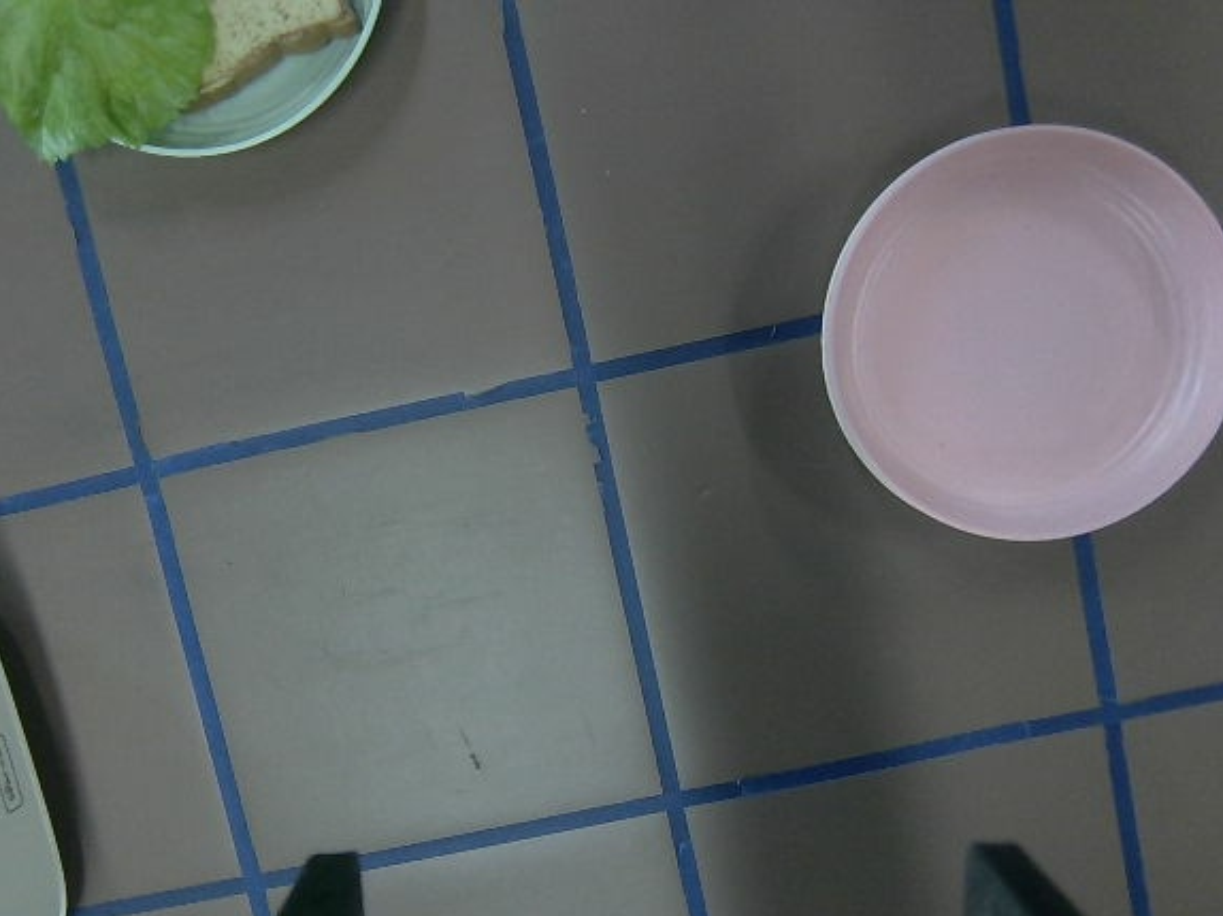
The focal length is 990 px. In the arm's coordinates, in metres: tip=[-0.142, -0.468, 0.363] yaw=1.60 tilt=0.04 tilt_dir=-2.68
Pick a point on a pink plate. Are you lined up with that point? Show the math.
Pink plate: at (1032, 324)
Where the gripper would land: (622, 569)
Error right in the picture: about 0.212 m
Error up in the picture: about 0.126 m
Picture right, in the arm's axes = (cos(yaw), sin(yaw)) = (cos(1.60), sin(1.60)) = (-0.029, 1.000)
Picture up, in the arm's axes = (-sin(yaw), cos(yaw)) = (-1.000, -0.029)
Move = error right * picture right + error up * picture up = 0.212 * (-0.029, 1.000) + 0.126 * (-1.000, -0.029) = (-0.132, 0.208) m
Target = tip + move = (-0.142, -0.468) + (-0.132, 0.208) = (-0.274, -0.260) m
Length of the move = sqrt((-0.132)^2 + 0.208^2) = 0.246 m
Lined up (within 0.02 m)? 0.246 >= 0.02, so no
